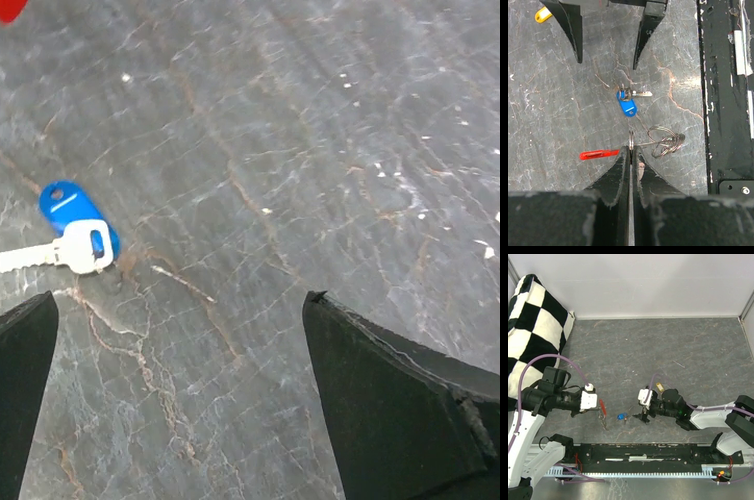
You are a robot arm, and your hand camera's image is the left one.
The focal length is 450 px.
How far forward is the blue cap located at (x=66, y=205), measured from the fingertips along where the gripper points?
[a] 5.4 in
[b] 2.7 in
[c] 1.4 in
[b] 2.7 in
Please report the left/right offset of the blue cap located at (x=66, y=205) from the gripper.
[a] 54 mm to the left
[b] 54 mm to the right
[a] 54 mm to the left
